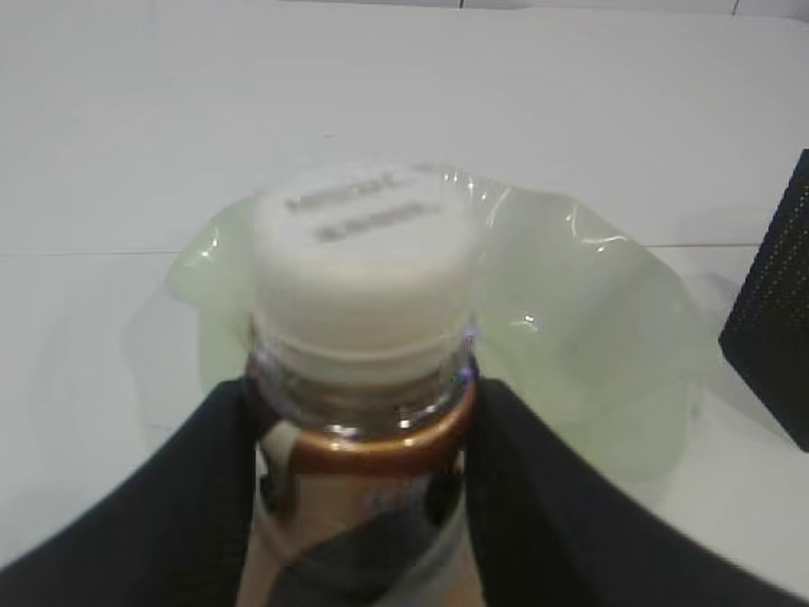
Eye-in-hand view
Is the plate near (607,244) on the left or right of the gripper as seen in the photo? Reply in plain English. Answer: Measured against the claw, the plate near (607,244) lies right.
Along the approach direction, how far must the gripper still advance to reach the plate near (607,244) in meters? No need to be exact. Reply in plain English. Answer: Moving straight along its axis, the tool tip reaches the level of the plate near (607,244) after 0.22 meters.
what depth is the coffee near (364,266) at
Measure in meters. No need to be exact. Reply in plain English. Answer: The camera's distance to the coffee near (364,266) comes out to 0.08 meters.
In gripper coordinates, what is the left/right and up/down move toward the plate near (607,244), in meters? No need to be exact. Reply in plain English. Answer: Aligning the claw with the plate near (607,244) in the end effector's frame takes 0.12 meters right and 0.05 meters down.
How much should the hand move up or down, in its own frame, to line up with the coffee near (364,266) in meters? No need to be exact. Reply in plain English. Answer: Viewed through the wrist-mounted camera, the coffee near (364,266) is displaced vertically from the gripper's boresight by 0.04 meters up.
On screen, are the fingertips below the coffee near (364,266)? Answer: Yes.
